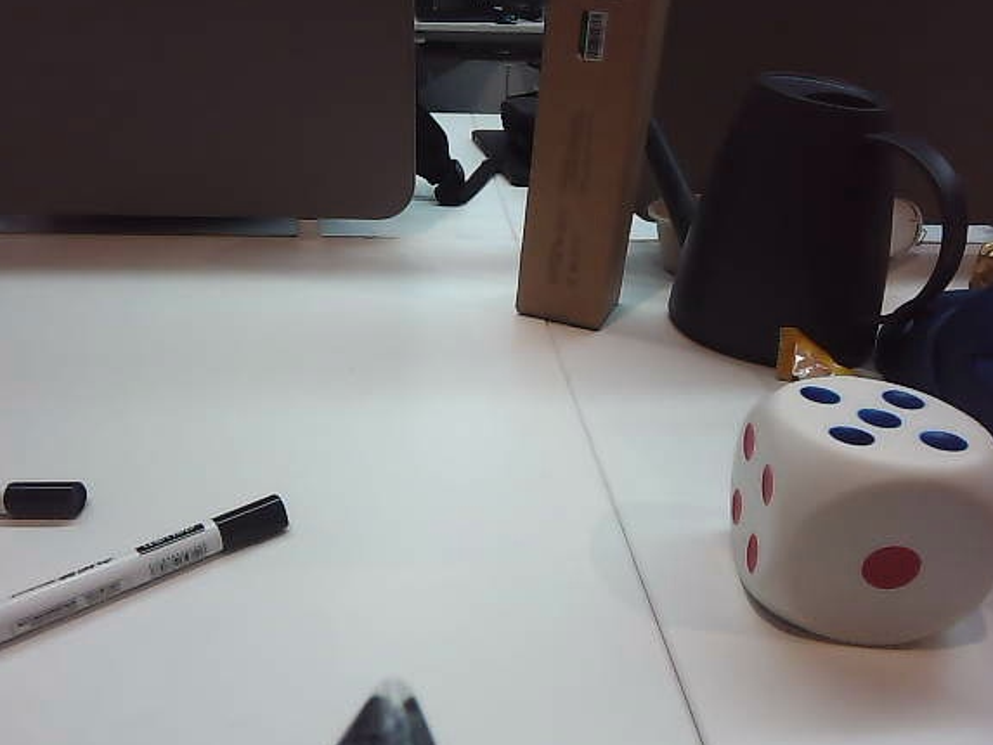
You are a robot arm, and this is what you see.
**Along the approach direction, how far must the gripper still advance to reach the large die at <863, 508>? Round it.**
0.16 m

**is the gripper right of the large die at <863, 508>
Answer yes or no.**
No

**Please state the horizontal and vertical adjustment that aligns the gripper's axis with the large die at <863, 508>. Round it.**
Right by 0.15 m; down by 0.10 m

